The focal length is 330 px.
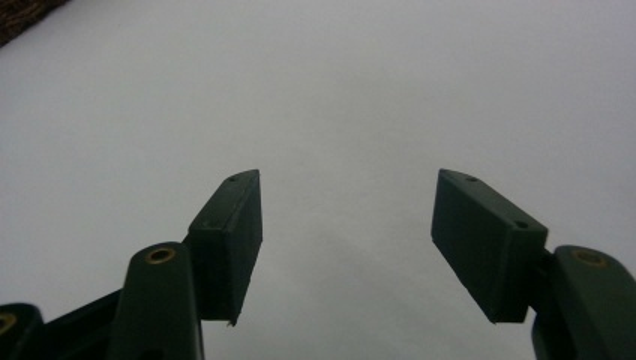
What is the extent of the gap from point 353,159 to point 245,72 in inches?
3.94

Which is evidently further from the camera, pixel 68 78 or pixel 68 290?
pixel 68 78

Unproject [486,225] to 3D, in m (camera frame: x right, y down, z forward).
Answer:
(0.039, 0.011, 0.075)

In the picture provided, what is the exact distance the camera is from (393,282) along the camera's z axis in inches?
6.01

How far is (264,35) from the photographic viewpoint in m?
0.235

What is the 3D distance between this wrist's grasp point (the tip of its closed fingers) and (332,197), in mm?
62

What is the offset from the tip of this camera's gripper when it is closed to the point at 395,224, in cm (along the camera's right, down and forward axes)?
(3.0, 1.6, 5.2)

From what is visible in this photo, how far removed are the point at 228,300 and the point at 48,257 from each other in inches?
6.64

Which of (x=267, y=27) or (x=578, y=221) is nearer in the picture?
(x=578, y=221)

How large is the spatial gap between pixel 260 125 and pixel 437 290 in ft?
0.438

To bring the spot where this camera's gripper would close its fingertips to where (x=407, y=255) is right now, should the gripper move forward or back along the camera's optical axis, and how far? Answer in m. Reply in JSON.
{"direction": "forward", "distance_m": 0.045}

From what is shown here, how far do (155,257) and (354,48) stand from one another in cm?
19.4

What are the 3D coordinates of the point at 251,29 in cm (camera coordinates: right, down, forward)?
(-4.9, -11.1, 24.0)

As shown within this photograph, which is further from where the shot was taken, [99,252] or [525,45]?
[525,45]

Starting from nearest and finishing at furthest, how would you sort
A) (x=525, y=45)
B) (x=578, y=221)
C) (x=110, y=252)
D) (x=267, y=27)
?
1. (x=578, y=221)
2. (x=110, y=252)
3. (x=525, y=45)
4. (x=267, y=27)

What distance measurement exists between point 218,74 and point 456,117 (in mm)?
157

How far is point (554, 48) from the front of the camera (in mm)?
200

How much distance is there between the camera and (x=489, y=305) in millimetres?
74

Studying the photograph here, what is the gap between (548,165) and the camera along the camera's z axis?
168mm

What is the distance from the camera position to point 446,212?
0.094m

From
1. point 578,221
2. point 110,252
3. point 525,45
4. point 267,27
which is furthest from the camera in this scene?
point 267,27

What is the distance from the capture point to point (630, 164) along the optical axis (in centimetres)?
16.3

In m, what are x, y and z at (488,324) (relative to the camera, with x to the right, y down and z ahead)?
(0.074, 0.063, 0.140)

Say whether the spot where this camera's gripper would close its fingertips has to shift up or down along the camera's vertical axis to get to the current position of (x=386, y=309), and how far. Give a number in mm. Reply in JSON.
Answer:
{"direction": "down", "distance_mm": 53}

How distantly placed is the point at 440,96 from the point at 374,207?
0.082m

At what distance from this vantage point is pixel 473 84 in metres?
0.196

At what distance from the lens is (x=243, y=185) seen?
0.091 metres
